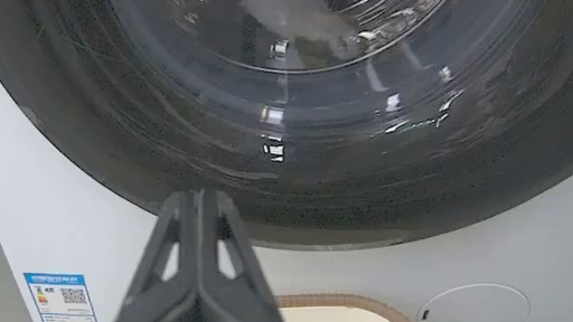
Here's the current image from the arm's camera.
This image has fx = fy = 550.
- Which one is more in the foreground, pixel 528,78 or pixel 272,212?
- Pixel 528,78.
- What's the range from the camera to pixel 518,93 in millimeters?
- 409 millimetres.
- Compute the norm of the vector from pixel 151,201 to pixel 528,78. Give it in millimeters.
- 301 millimetres.
